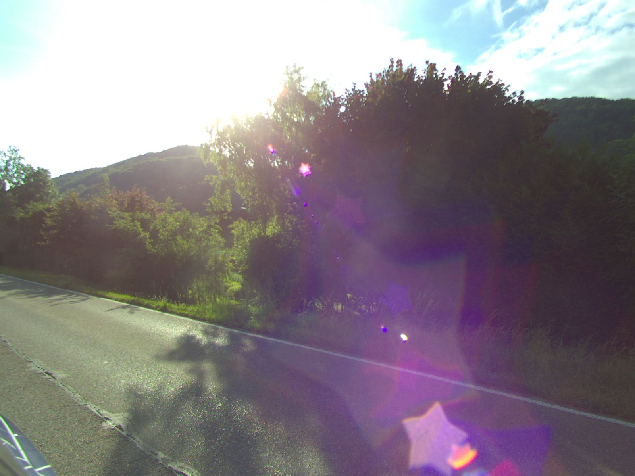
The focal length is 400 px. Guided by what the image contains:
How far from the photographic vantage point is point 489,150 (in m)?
10.4

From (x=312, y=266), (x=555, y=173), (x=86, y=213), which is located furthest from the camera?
(x=86, y=213)

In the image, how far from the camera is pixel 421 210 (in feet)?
32.6

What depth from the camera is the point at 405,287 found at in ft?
34.2

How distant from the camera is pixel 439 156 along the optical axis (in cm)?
999

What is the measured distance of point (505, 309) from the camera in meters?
8.53

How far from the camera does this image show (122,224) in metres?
17.3

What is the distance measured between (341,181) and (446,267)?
329 cm

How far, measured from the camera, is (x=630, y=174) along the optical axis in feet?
22.5

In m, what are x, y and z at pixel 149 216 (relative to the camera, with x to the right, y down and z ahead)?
(-8.48, -1.04, 20.12)

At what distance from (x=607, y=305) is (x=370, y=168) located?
5.45 m

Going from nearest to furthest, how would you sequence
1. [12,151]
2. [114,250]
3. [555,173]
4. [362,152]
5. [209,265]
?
[555,173] → [362,152] → [209,265] → [114,250] → [12,151]

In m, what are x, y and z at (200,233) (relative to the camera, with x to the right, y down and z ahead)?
(-5.22, -0.22, 17.75)

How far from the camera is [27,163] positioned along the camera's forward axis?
48.4 m

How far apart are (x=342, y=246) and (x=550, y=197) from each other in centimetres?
496

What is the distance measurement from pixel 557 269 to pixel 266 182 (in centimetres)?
929

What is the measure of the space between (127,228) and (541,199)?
1547 cm

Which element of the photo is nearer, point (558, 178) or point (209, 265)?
point (558, 178)

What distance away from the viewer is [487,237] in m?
8.70

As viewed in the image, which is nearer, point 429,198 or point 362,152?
point 429,198

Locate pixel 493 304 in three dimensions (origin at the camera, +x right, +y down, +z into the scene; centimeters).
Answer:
(386, 142, 858)

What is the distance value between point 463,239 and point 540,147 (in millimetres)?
2547

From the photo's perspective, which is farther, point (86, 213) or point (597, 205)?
point (86, 213)
